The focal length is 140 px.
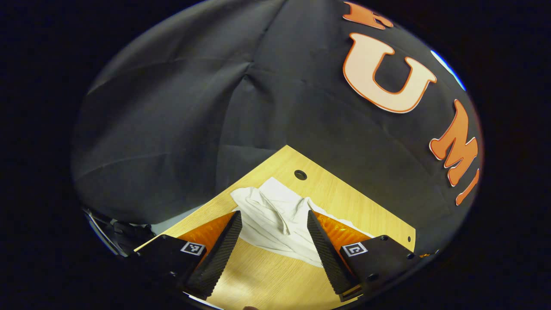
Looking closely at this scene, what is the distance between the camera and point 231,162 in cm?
65.3

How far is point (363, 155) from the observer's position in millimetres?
467

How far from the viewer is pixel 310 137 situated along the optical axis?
575 mm

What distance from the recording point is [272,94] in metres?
0.484

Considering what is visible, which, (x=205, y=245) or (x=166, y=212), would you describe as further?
(x=166, y=212)

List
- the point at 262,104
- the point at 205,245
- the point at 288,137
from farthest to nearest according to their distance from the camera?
the point at 288,137 → the point at 262,104 → the point at 205,245

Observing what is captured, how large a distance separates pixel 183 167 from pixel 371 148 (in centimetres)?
81.8

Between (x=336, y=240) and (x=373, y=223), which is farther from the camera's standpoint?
(x=373, y=223)

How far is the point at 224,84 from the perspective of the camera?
0.418 m

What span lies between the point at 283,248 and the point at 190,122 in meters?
0.561

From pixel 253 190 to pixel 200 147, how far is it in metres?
0.360

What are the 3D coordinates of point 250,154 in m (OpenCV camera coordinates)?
(-0.115, -0.022, 0.651)

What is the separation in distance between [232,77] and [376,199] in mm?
892

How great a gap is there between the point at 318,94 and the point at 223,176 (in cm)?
64.2

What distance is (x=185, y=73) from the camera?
29.2cm

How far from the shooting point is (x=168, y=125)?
1.247ft

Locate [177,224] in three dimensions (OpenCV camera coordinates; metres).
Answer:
(-0.228, 0.176, 0.229)

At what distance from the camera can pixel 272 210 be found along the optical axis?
354mm

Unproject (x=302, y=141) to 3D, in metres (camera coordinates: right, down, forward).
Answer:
(0.127, -0.087, 0.612)

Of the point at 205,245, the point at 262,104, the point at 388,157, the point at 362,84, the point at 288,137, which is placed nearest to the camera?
the point at 205,245

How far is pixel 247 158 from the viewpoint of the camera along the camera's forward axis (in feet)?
2.140

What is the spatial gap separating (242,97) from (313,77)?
0.947ft

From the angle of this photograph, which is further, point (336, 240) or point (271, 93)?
point (271, 93)
